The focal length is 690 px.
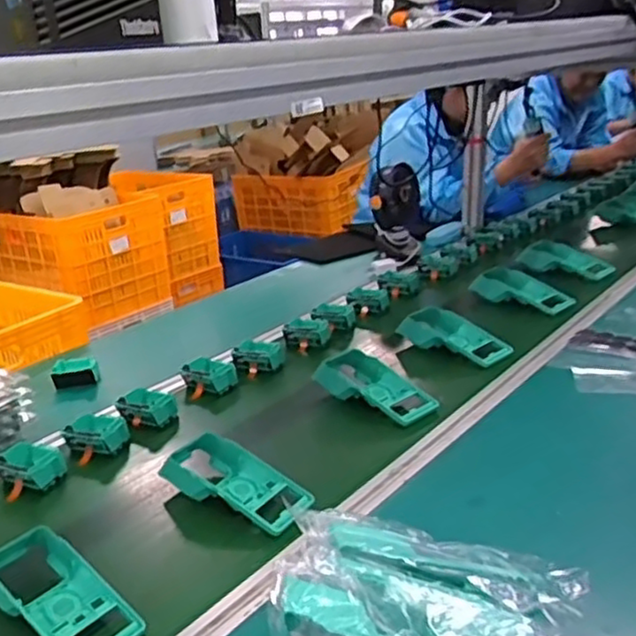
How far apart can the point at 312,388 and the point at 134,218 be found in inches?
66.56

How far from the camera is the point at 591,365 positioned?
1168 mm

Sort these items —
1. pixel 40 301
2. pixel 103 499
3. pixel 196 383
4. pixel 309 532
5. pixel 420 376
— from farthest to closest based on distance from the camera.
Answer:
pixel 40 301, pixel 420 376, pixel 196 383, pixel 103 499, pixel 309 532

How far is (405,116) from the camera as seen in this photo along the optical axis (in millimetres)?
2260

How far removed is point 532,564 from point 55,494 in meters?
0.622

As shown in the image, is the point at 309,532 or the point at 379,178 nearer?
the point at 309,532

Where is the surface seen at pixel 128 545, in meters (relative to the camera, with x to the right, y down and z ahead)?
(-0.261, 0.315, 0.902)

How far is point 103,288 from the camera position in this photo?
8.047ft

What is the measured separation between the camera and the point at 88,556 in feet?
2.915

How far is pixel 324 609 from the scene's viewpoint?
53.0 centimetres

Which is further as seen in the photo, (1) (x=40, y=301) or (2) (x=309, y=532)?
(1) (x=40, y=301)

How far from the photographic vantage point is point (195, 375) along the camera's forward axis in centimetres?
110.1

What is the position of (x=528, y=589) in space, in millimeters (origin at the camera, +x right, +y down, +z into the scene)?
(166, 220, 565)

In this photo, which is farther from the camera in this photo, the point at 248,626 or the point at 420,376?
the point at 420,376

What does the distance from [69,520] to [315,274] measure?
42.56 inches

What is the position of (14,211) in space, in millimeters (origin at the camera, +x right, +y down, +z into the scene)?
(-1155, -401, 2526)

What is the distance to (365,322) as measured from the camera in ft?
4.764

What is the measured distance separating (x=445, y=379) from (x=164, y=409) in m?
0.479

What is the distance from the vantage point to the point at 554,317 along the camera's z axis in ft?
4.713

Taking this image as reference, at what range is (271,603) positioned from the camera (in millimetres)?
564

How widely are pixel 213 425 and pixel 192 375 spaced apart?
0.350ft

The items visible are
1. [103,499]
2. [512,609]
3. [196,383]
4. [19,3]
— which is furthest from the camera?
[196,383]

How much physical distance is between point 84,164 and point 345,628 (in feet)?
8.141
